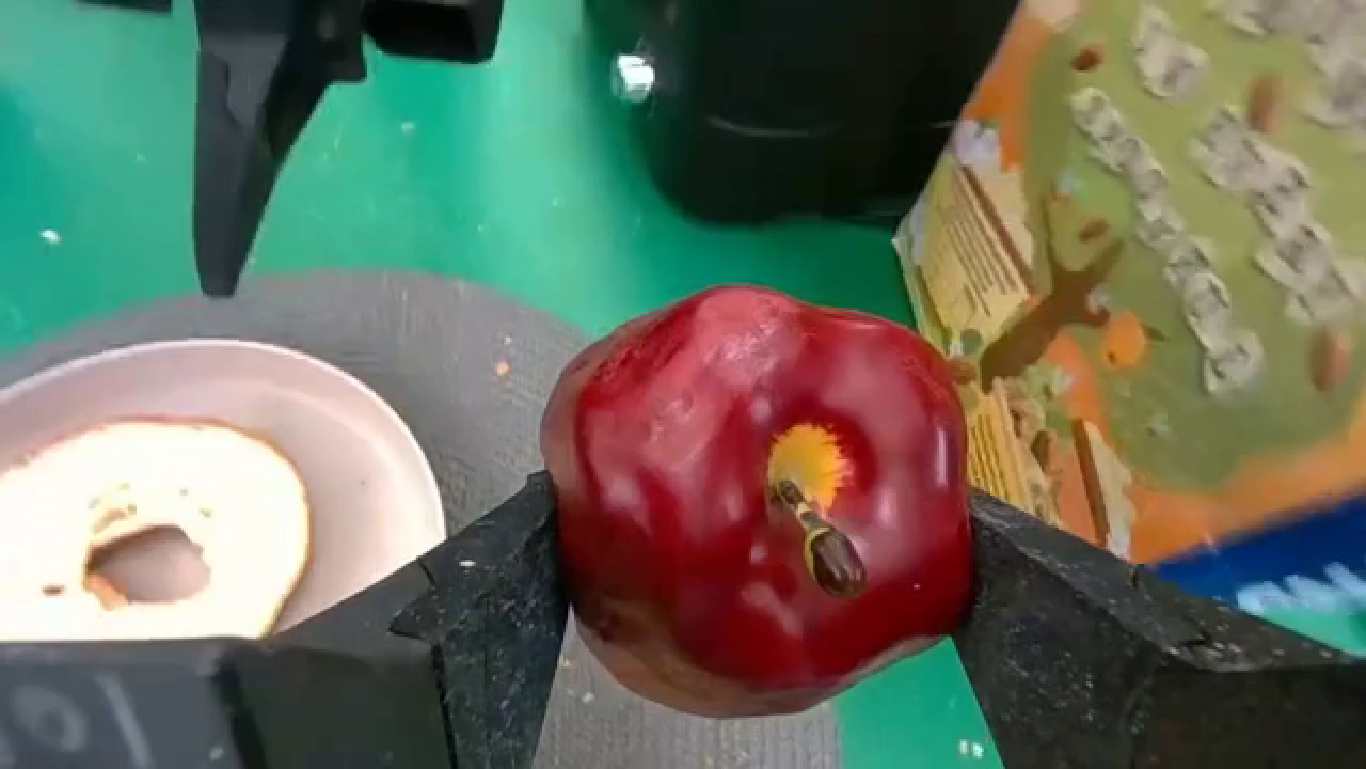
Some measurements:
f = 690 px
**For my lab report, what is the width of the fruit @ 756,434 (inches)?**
2.1

